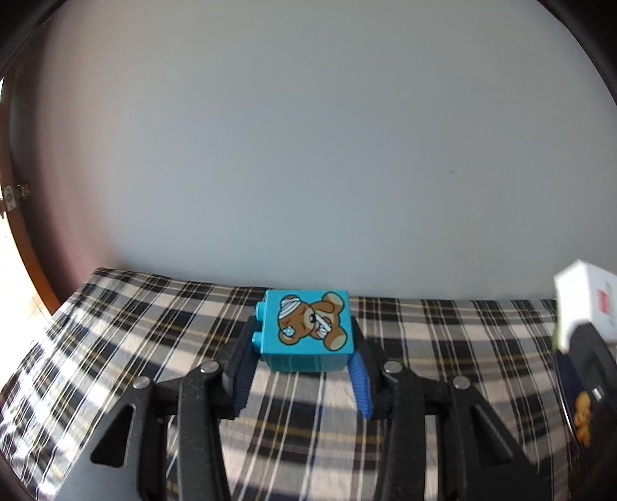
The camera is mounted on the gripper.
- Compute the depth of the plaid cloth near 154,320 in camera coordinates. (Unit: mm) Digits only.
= 205
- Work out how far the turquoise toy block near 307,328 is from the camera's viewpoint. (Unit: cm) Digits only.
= 9.3
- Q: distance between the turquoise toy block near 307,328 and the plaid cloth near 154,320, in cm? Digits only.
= 19.3
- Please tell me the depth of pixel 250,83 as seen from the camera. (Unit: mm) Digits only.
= 165
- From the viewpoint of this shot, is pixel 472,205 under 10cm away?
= no
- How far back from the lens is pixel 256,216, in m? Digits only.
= 0.229
